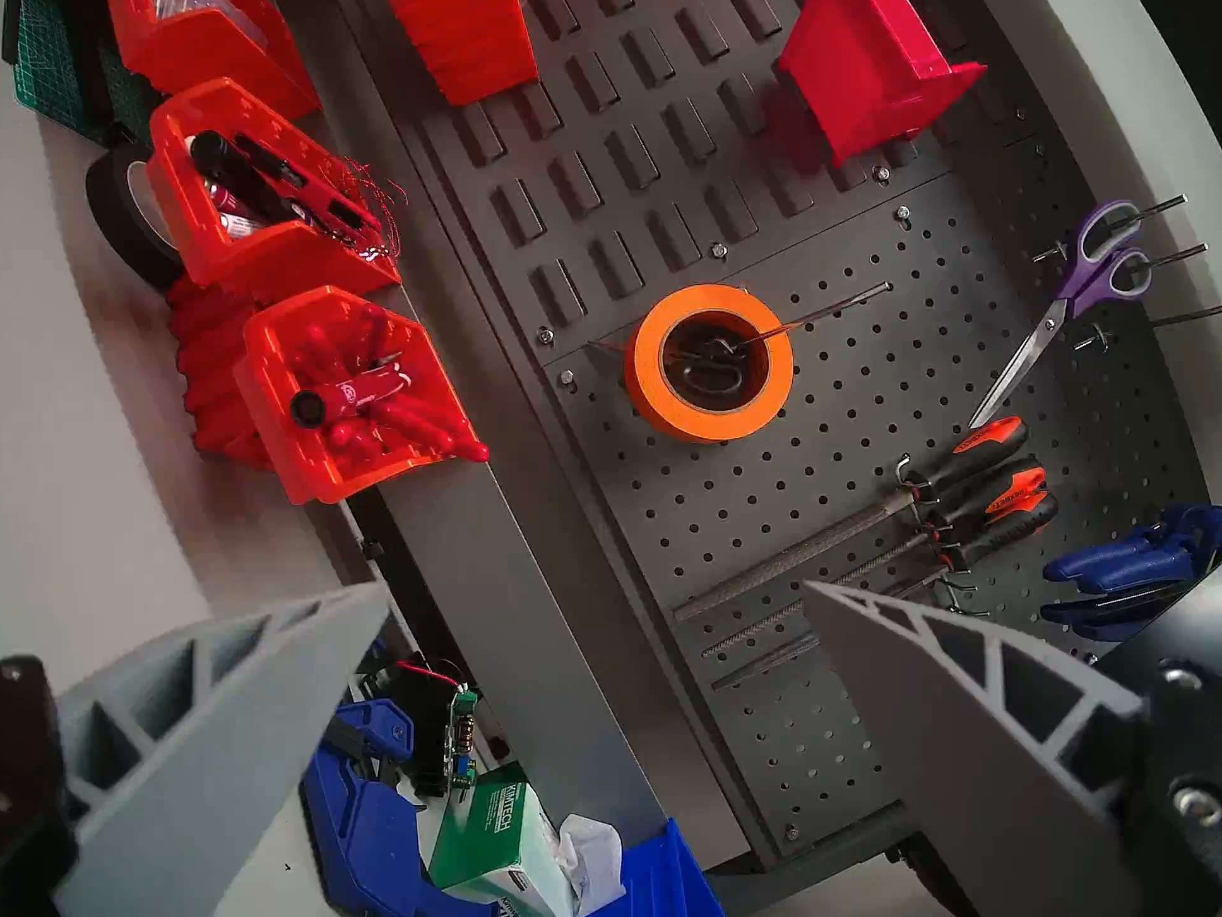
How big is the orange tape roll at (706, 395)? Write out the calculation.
Physical span ≈ 12.4 cm
Edge pixels: (625, 363), (792, 363)
Span in pixels = 792 − 625 = 167 px
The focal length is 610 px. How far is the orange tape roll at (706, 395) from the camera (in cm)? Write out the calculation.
Distance = focal length × physical span ÷ span in pixels = 610 × 12.4 ÷ 167 = 45.3 cm
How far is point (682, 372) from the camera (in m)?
0.446
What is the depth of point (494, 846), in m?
0.391
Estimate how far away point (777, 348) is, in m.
0.441
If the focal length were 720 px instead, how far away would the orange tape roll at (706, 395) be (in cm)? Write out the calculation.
Distance = focal length × physical span ÷ span in pixels = 720 × 12.4 ÷ 167 = 53.5 cm
